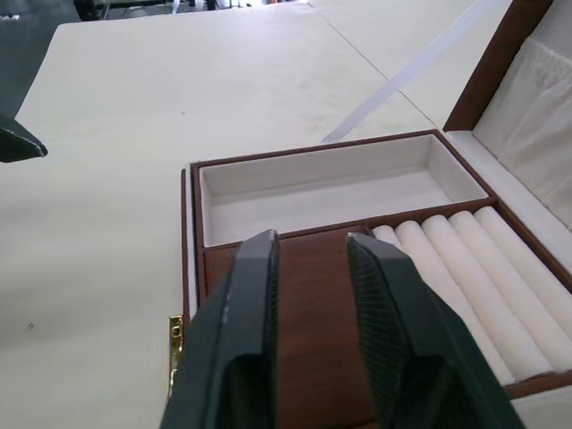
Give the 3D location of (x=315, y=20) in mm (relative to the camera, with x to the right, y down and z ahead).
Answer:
(47, -302, 541)

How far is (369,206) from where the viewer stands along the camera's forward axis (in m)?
0.23

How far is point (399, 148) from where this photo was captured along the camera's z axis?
22.3 centimetres

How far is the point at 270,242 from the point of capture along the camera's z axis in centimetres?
8.7

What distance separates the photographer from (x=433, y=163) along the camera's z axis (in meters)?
0.23

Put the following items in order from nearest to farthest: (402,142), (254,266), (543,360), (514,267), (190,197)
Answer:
1. (254,266)
2. (543,360)
3. (514,267)
4. (190,197)
5. (402,142)

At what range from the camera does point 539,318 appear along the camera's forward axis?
0.447 ft

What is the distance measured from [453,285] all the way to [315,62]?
36.0 centimetres

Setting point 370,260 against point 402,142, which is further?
point 402,142

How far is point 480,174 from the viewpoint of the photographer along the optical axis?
0.646 feet

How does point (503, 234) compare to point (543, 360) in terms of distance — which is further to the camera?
point (503, 234)

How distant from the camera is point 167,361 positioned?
0.18 meters

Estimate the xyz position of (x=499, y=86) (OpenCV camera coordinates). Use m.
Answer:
(0.130, -0.077, 0.208)

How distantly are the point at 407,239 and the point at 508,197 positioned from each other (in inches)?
2.64

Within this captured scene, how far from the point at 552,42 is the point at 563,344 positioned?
0.497ft

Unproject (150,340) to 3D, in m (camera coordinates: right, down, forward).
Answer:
(-0.073, 0.069, 0.189)

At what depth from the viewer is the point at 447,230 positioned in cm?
16.8

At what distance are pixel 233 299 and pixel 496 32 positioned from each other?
21.6 cm

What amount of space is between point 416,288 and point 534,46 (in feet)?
0.64

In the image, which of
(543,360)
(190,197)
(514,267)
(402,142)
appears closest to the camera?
(543,360)

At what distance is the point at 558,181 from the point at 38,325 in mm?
292

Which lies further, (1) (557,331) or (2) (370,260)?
(1) (557,331)

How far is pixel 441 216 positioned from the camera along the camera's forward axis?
6.88 inches
